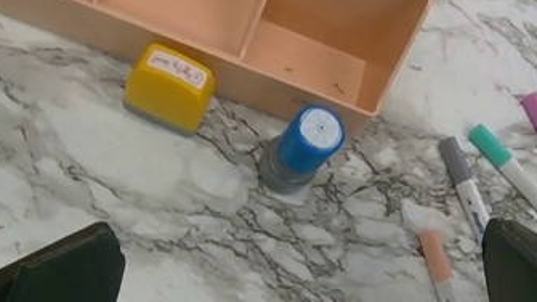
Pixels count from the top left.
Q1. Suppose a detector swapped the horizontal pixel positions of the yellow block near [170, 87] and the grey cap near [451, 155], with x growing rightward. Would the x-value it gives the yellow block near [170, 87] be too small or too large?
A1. Too large

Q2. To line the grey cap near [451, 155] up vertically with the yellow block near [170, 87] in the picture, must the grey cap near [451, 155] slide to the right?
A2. No

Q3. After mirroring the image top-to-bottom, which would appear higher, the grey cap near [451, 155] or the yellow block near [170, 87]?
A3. The grey cap

